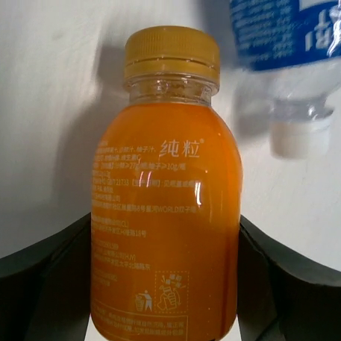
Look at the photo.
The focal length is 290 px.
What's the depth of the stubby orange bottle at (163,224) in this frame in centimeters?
Around 9.5 cm

